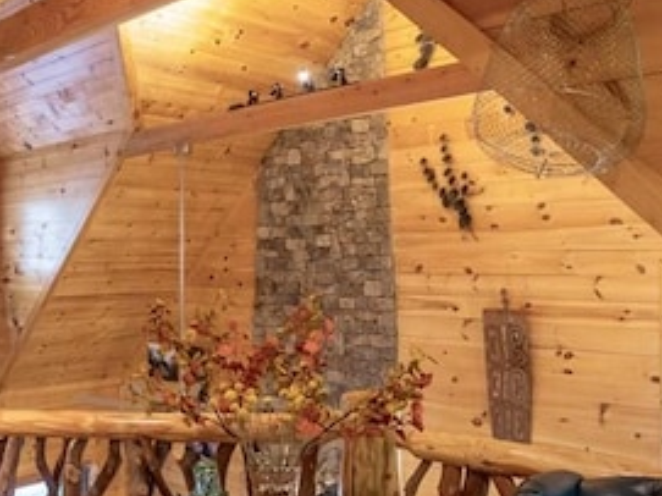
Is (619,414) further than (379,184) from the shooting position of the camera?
No

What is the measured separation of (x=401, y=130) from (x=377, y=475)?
4327 millimetres

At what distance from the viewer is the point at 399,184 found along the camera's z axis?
19.8ft

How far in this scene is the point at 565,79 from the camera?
2.23 metres

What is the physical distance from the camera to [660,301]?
16.3 feet

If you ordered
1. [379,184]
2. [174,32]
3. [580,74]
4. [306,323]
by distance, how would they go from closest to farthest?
1. [306,323]
2. [580,74]
3. [174,32]
4. [379,184]

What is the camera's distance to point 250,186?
6868mm

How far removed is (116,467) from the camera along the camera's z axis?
2242mm

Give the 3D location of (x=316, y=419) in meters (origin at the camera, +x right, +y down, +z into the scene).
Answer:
(-0.04, 0.39, 1.73)

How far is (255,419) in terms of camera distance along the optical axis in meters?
1.82

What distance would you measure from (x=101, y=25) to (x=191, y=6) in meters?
2.20

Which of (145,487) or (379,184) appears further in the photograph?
(379,184)

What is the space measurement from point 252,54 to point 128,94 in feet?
3.47

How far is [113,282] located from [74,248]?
0.69 metres

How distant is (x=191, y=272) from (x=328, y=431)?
5.60 metres

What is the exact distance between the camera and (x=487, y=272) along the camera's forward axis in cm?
565

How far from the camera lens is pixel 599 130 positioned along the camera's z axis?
2188 mm

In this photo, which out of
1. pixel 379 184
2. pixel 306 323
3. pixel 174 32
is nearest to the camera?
pixel 306 323

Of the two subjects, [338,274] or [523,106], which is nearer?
[523,106]

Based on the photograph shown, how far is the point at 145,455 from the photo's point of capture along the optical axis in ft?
7.18

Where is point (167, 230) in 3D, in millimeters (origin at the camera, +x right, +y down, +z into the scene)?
(-1470, -152, 6646)

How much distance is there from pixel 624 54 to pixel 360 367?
14.7ft

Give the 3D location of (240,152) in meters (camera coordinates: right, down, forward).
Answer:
(-0.80, -0.81, 6.54)
